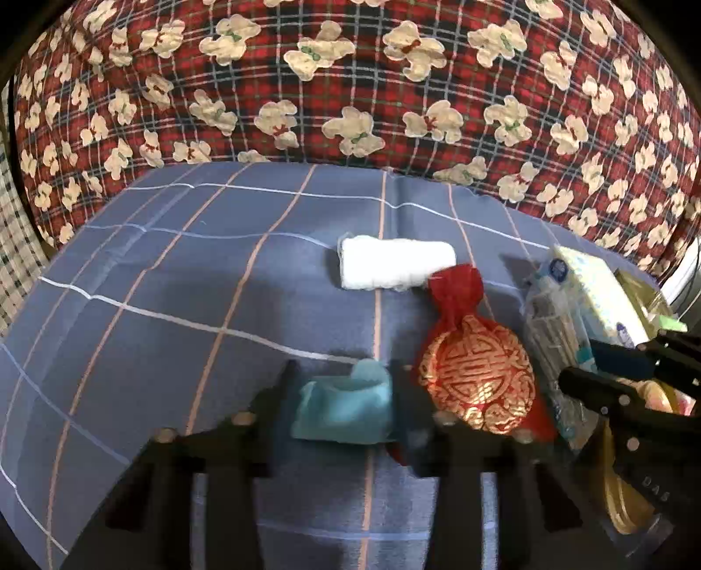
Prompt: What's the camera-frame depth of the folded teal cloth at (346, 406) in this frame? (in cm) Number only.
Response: 10.4

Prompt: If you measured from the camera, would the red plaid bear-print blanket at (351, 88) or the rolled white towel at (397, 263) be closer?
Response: rolled white towel

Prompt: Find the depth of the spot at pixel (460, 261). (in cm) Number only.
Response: 21.9

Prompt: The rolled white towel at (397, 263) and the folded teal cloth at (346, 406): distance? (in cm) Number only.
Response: 9.6

